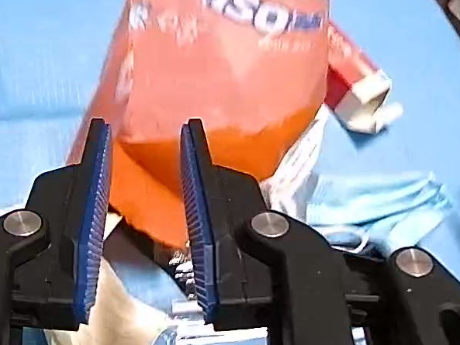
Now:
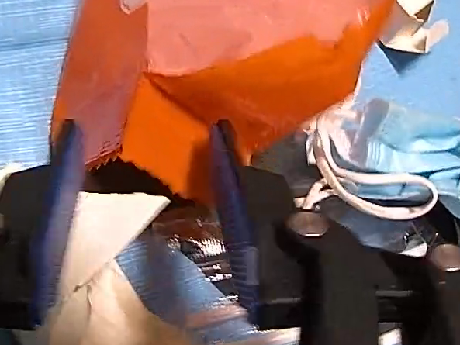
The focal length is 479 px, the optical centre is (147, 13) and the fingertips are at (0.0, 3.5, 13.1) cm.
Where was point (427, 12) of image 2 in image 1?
[383, 98]
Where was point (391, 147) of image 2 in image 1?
[330, 205]
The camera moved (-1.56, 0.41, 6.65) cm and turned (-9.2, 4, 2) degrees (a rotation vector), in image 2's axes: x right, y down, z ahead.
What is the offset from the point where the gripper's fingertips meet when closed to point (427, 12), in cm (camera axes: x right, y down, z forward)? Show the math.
Same point in image 1: (383, 98)
Lens distortion: too large to triangulate
Depth by eye ≈ 21.8 cm
Right of the camera ≈ 14.5 cm
Down from the camera ≈ 0.0 cm
Offset = (right, down, depth) - fingertips = (14.5, 0.0, 21.8) - (0.0, 3.5, 13.1) = (14.5, -3.5, 8.7) cm
Between the fingers? no
